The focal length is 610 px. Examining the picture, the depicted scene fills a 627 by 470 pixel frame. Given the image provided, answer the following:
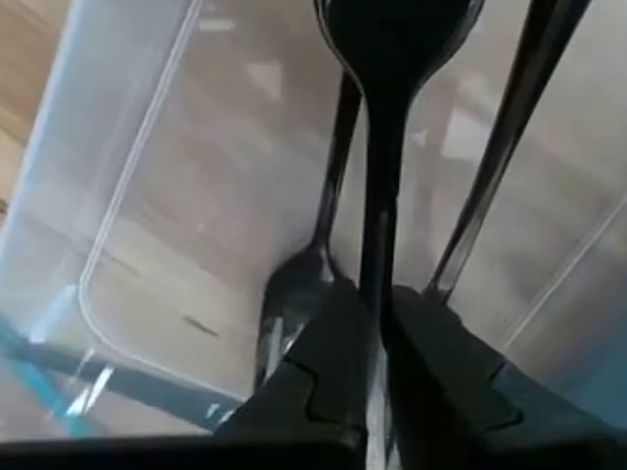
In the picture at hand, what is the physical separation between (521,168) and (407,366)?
0.090 m

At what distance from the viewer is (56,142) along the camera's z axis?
15.6 cm

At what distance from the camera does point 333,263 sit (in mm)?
171

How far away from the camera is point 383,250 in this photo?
101 millimetres

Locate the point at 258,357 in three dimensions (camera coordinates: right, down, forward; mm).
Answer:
(-17, 37, 185)

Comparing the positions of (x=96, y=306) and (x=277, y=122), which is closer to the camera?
(x=277, y=122)

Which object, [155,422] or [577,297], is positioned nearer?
[577,297]

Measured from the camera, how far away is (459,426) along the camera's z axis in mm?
64

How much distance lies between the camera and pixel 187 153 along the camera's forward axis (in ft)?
0.511

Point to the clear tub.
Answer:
(125, 112)

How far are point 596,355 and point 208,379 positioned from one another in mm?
119

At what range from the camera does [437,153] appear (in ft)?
0.504

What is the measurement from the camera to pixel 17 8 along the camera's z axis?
14.0 centimetres

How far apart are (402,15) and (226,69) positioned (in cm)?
6.6

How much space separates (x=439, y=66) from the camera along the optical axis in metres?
0.092

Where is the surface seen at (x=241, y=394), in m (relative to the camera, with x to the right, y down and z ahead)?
(-0.023, 0.050, 0.195)

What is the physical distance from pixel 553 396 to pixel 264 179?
10.5 cm

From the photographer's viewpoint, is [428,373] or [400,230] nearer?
[428,373]
